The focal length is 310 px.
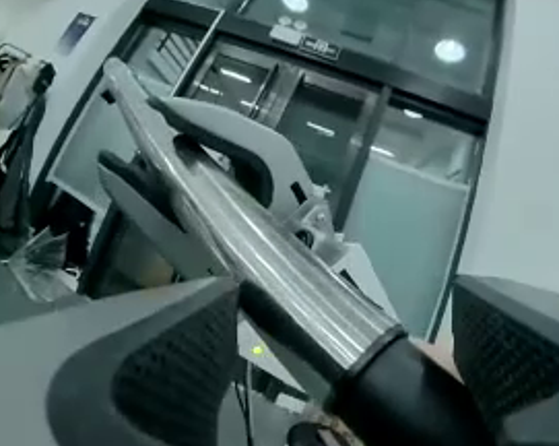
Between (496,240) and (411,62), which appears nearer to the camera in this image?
(496,240)

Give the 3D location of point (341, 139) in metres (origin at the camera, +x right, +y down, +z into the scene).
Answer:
(0.488, -0.663, 2.426)

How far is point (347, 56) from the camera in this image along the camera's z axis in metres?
2.36

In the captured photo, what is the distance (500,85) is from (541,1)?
1166 mm

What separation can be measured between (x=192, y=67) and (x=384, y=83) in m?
1.73

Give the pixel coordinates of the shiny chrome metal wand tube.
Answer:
(254,248)

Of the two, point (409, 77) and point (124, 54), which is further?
point (124, 54)

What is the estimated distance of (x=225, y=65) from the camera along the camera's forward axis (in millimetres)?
2623

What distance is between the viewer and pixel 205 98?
103.75 inches

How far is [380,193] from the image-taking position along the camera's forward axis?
238.3cm

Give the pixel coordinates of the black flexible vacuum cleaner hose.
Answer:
[428,442]

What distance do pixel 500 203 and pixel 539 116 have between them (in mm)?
845

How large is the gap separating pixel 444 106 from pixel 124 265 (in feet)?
9.85

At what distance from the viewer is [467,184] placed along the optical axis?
2.28 m

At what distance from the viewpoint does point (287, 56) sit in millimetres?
2503

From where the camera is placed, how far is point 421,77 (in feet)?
7.45

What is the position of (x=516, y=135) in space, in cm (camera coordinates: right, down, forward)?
(179.9, -58.3, 188.8)

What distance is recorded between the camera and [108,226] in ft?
8.54

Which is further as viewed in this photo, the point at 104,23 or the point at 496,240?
the point at 104,23
